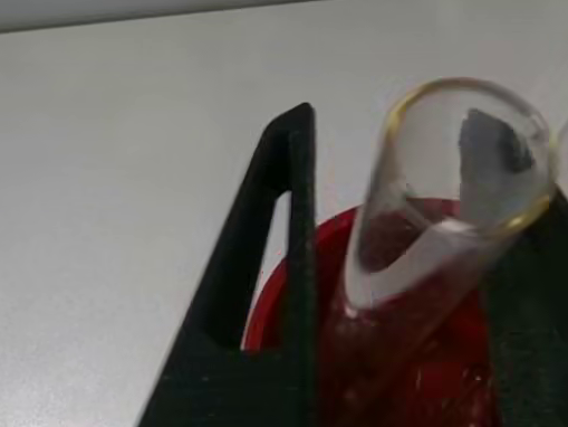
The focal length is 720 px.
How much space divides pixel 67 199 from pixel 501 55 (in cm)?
18.7

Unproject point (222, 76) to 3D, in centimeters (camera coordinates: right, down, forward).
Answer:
(-2.5, -5.8, 30.2)

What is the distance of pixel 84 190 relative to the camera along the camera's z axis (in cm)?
28.4

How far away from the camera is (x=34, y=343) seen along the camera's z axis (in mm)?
261

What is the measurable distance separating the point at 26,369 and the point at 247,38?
0.515ft

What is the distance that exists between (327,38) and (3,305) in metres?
0.17

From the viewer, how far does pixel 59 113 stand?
0.982 ft

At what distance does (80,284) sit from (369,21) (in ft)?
0.53

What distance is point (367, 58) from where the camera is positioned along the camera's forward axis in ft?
0.99

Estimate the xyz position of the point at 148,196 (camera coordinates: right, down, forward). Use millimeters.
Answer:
(-51, -7, 281)

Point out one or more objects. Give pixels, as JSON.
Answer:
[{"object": "dark red cup", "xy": [425, 413]}]

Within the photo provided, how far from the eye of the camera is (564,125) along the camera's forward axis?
28.2cm

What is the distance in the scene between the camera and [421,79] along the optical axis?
294 mm

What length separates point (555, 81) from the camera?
29.1 centimetres

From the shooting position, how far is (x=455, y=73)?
11.84 inches
